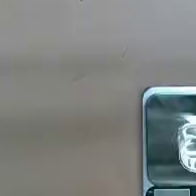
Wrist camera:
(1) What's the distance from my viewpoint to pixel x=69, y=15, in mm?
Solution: The depth is 574 mm.
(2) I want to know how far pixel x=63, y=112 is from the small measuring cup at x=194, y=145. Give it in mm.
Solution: roughly 202 mm
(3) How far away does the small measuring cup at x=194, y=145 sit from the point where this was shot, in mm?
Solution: 560 mm from the camera.
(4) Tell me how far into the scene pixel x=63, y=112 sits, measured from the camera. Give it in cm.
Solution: Roughly 60.6 cm from the viewpoint.
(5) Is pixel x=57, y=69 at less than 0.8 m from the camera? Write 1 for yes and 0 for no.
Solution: 1
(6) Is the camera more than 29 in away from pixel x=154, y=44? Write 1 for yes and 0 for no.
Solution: 0
